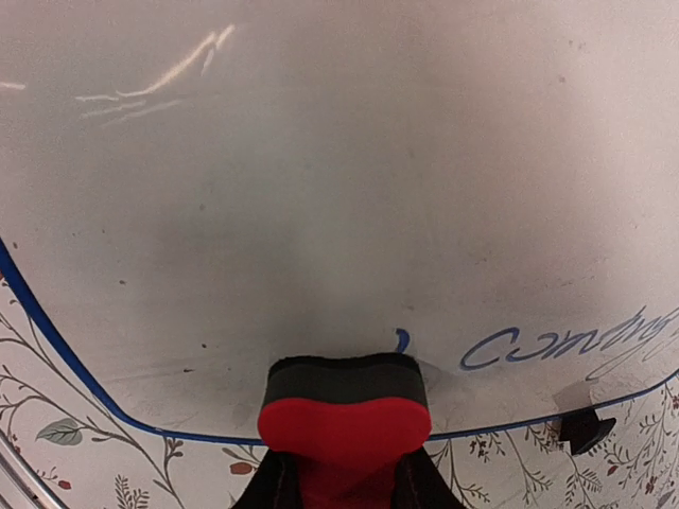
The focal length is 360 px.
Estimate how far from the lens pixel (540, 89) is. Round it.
About 4 cm

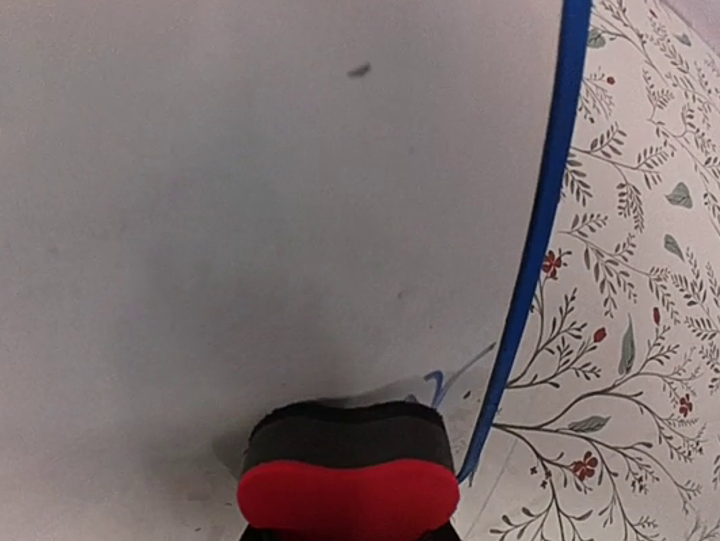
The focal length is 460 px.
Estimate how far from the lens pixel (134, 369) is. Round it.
About 6 cm

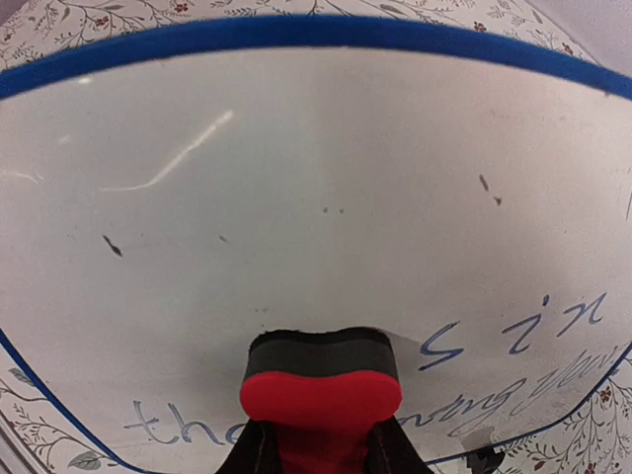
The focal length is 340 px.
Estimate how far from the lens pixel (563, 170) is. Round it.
About 6 cm

